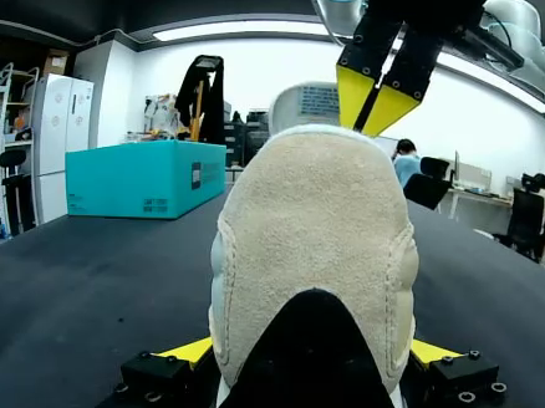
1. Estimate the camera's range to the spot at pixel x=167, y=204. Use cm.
roughly 44 centimetres
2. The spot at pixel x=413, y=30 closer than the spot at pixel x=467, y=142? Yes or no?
yes
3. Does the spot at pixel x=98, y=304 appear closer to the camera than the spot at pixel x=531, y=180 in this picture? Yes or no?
yes
